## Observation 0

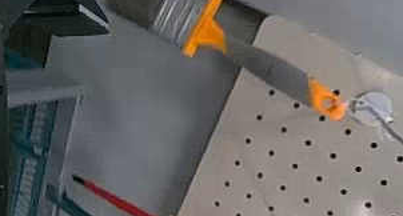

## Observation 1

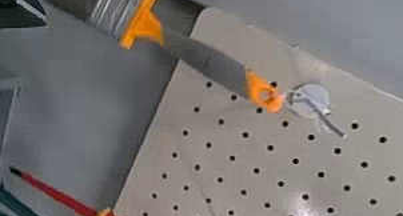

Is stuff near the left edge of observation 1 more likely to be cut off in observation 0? No.
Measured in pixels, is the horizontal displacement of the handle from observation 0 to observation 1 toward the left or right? Left.
